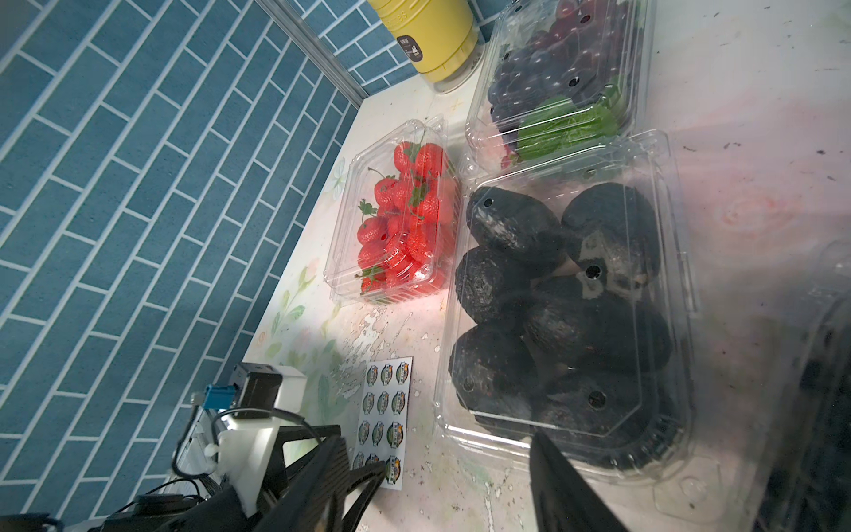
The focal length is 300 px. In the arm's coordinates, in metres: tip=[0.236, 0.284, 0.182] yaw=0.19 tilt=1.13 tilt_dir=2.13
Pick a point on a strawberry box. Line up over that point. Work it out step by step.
Strawberry box: at (391, 253)
Spot straight below the gripper: (578, 459)
Gap right in the picture ≈ -0.128 m
Gap up in the picture ≈ 0.176 m
Picture right, in the arm's axes = (cos(yaw), sin(yaw)) = (cos(0.19), sin(0.19)) = (0.982, 0.189)
Picture up, in the arm's axes = (-sin(yaw), cos(yaw)) = (-0.189, 0.982)
Move = gap right × picture right + gap up × picture up = -0.128 × (0.982, 0.189) + 0.176 × (-0.189, 0.982) = (-0.159, 0.149) m
New position = tip + move = (0.236, 0.284) + (-0.159, 0.149) = (0.077, 0.433) m
Distance to move = √((-0.159)² + 0.149²) = 0.218 m
Lined up already (within 0.02 m)? 0.218 ≥ 0.02, so no
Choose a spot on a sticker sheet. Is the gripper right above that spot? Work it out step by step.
Sticker sheet: at (382, 424)
Spot straight below the gripper: (578, 459)
Gap right in the picture ≈ -0.194 m
Gap up in the picture ≈ 0.032 m
Picture right, in the arm's axes = (cos(yaw), sin(yaw)) = (cos(0.19), sin(0.19)) = (0.982, 0.189)
Picture up, in the arm's axes = (-sin(yaw), cos(yaw)) = (-0.189, 0.982)
Move = gap right × picture right + gap up × picture up = -0.194 × (0.982, 0.189) + 0.032 × (-0.189, 0.982) = (-0.197, -0.005) m
New position = tip + move = (0.236, 0.284) + (-0.197, -0.005) = (0.039, 0.279) m
Distance to move = √((-0.197)² + (-0.005)²) = 0.197 m
Lined up (within 0.02 m)? 0.197 ≥ 0.02, so no
